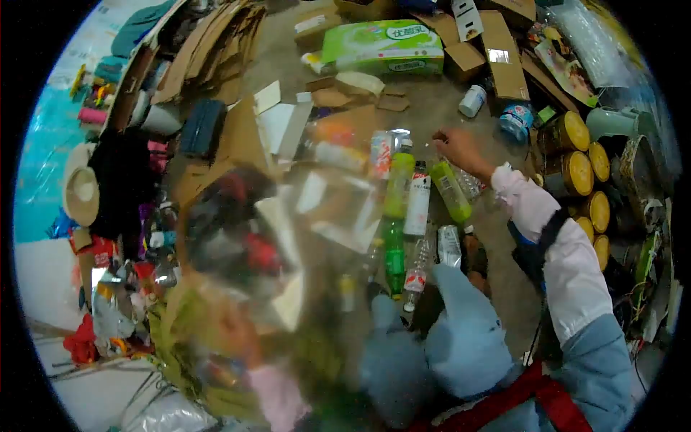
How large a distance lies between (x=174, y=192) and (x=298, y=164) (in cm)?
86.8

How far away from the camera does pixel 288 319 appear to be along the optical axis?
27.6 cm

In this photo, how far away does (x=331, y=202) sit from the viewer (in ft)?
2.155

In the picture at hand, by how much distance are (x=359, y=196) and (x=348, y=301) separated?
31.8cm

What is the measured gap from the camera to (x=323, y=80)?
63.5 cm

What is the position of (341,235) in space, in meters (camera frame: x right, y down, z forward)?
(-0.034, 0.015, 0.661)

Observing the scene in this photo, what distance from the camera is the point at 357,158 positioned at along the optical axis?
2.041 ft

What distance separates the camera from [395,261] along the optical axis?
0.630 metres

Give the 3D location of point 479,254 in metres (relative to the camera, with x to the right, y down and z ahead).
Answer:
(0.379, 0.073, 0.583)

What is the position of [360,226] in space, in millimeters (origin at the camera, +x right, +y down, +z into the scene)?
(20, -10, 650)

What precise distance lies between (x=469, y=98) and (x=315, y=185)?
560 millimetres

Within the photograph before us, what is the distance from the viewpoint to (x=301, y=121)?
2.175 ft

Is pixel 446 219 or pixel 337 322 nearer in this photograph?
pixel 446 219

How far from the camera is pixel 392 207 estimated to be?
2.030 feet

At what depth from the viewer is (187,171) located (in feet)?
2.787

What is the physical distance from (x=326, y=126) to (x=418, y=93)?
31.6 centimetres

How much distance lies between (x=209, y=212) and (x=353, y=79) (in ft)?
1.878

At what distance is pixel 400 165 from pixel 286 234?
1.458 feet

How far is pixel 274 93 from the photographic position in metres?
0.720
